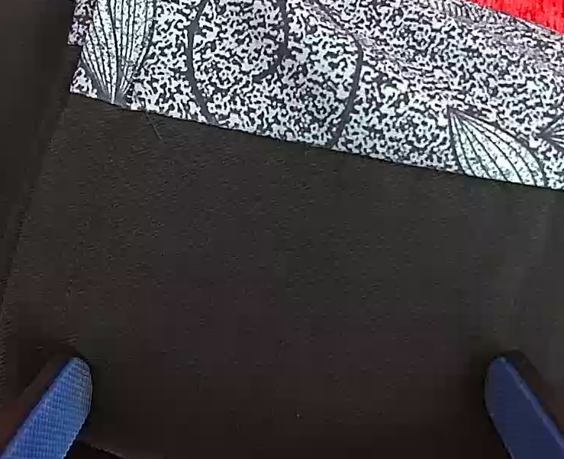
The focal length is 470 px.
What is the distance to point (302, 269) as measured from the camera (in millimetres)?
103

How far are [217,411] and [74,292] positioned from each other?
1.73 inches

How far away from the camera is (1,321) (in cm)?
10.5

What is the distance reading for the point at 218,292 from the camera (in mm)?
103

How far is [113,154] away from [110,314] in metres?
0.038

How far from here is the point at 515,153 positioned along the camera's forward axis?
10.1 cm

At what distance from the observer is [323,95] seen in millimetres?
102

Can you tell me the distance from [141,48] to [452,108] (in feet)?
0.251

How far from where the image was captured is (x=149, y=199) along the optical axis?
10.7cm

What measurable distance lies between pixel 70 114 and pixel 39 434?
0.079 metres

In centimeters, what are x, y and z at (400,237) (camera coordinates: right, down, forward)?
(2.7, 0.2, 10.4)

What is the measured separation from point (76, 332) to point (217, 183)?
1.95 inches

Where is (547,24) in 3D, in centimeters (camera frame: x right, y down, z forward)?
(10.6, -8.2, 15.2)

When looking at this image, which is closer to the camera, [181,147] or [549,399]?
[549,399]

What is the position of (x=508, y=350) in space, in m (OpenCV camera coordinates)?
(0.053, 0.029, 0.099)

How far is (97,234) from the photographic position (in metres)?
0.106

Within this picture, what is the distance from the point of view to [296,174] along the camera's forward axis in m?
0.106

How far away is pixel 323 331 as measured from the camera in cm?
10.1

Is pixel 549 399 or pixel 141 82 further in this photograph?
pixel 141 82

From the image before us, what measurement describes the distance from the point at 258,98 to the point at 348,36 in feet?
0.083
